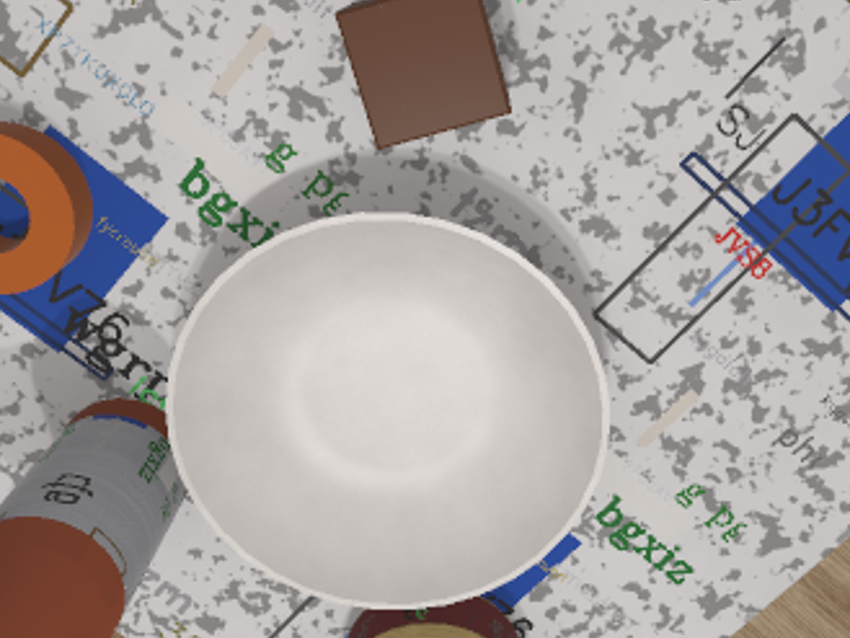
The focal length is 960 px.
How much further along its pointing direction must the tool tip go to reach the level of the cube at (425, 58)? 25.0 cm
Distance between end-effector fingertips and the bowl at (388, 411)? 32.9 cm
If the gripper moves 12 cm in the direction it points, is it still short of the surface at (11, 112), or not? yes
